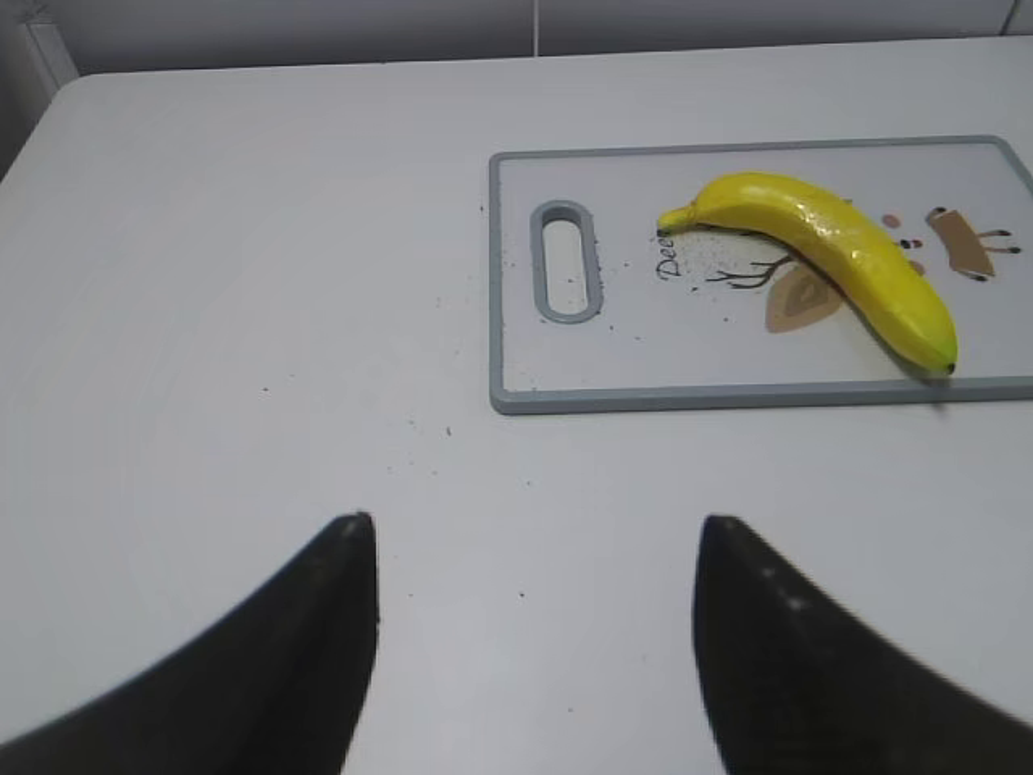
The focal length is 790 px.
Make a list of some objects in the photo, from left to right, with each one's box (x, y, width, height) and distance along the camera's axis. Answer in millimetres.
1. gray cutting board: [489, 137, 544, 276], 456 mm
2. yellow banana: [659, 173, 298, 202], 443 mm

